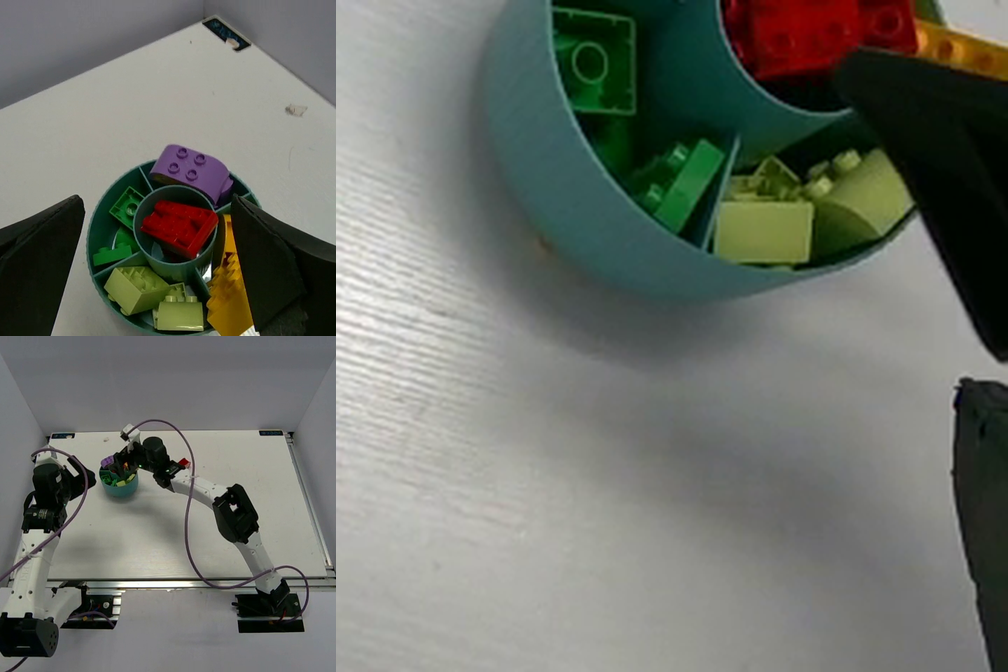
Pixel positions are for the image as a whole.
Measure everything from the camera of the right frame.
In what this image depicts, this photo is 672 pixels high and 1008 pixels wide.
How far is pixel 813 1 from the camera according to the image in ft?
1.09

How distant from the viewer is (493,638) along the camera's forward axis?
0.39 m

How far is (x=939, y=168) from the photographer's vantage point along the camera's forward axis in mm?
253

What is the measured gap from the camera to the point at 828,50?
33.0 centimetres

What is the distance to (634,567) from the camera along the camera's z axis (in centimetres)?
41.6

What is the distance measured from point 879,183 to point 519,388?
145mm

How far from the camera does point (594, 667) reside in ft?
1.33

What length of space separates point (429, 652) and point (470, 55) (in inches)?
8.29

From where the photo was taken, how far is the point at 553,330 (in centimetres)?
41.4

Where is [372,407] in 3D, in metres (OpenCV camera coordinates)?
(-0.101, 0.024, 0.383)

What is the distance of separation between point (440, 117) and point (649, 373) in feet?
0.40

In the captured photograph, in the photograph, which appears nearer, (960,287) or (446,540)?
(960,287)

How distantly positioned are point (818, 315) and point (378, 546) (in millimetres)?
195

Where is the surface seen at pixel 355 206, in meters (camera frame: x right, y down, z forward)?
(-0.109, -0.045, 0.389)

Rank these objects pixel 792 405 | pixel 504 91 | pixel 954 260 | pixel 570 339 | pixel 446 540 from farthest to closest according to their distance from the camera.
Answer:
pixel 792 405 > pixel 570 339 > pixel 446 540 > pixel 504 91 > pixel 954 260

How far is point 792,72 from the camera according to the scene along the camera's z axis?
1.096 ft

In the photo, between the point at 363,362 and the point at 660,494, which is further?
the point at 660,494

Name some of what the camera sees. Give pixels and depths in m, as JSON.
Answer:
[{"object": "round teal cup", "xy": [611, 232], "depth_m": 0.350}]
